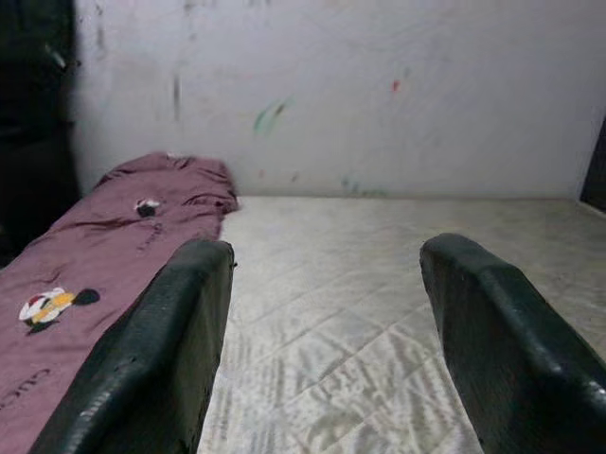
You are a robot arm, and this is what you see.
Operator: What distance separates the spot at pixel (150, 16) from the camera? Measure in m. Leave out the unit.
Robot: 1.17
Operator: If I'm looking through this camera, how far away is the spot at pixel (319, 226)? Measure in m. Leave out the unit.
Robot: 1.13
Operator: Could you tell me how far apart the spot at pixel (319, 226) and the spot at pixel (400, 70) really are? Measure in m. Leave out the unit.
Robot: 0.57
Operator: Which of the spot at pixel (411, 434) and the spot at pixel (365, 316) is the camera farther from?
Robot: spot at pixel (365, 316)
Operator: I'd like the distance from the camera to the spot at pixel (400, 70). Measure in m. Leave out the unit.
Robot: 1.22
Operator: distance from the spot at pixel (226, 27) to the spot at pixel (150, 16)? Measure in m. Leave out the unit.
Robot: 0.23
